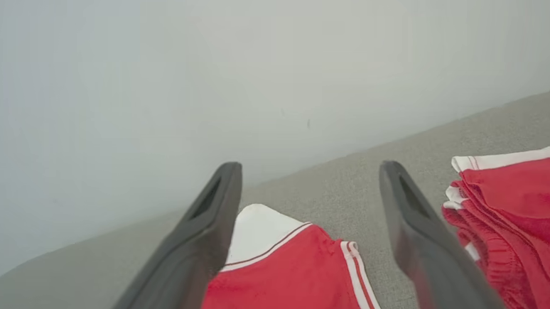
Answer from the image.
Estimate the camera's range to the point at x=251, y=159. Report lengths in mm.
683
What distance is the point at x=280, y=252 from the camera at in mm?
365
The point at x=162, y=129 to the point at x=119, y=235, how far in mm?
197
